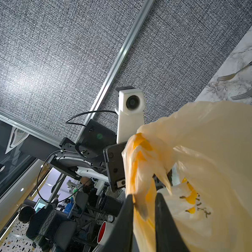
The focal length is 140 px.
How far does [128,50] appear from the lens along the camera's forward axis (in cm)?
63.7

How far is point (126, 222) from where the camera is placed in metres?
0.071

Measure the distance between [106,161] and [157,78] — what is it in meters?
0.560

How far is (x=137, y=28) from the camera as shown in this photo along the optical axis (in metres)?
0.590

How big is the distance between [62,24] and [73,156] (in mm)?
529

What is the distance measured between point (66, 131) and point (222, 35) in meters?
0.885

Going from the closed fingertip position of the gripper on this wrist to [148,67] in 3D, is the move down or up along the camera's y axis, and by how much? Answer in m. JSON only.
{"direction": "up", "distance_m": 0.310}

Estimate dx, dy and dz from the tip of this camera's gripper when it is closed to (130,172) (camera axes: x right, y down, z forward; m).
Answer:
(-0.009, -0.017, 0.010)

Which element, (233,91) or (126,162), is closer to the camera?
(126,162)

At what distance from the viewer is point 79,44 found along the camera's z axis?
0.650 meters

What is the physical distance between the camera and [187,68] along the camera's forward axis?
0.641 m

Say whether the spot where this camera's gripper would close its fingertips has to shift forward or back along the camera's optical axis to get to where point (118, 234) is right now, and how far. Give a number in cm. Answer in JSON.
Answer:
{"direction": "back", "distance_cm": 3.0}

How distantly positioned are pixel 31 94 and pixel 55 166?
0.457 metres

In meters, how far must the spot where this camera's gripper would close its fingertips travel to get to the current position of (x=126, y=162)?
0.033

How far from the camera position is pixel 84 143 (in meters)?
0.272

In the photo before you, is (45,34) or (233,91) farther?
(45,34)

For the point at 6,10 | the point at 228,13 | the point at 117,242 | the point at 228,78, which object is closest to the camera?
the point at 117,242

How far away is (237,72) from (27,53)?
2.885ft

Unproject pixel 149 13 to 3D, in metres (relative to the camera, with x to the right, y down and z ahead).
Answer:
(0.100, -0.445, 0.576)

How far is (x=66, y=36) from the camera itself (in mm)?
641

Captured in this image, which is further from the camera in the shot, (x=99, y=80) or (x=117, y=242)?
(x=99, y=80)

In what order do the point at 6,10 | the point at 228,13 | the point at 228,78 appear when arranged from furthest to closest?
1. the point at 6,10
2. the point at 228,13
3. the point at 228,78

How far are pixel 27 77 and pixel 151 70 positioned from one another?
587mm

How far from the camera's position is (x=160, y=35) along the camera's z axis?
603mm

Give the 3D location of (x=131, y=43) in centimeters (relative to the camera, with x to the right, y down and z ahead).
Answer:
(2.7, -33.9, 61.4)

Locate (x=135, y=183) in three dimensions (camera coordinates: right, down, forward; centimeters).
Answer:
(0.7, 3.7, 9.8)

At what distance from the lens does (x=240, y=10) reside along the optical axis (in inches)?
20.81
